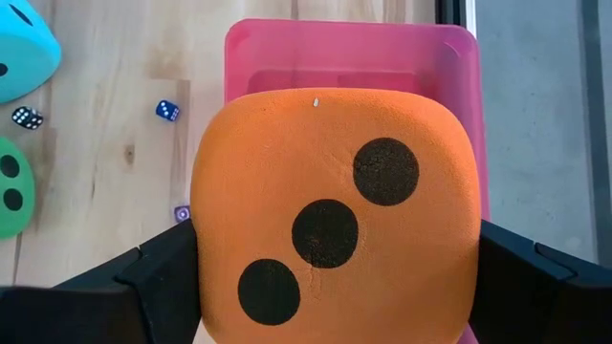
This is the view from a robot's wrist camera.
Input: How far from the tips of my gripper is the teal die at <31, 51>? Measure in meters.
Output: Something like 0.263 meters.
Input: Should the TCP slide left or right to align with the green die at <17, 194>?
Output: Pretty sure it's left.
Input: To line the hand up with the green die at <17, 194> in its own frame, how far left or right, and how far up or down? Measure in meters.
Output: It's 0.227 meters to the left and 0.043 meters down in the gripper's frame.
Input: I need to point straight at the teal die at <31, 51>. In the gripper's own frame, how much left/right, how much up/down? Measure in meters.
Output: Aligning the claw with the teal die at <31, 51> in the gripper's own frame takes 0.211 meters to the left and 0.058 meters up.
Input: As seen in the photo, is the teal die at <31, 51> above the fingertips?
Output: Yes.
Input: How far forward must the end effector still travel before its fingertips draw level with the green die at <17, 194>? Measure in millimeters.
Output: Roughly 116 millimeters ahead of the tips.
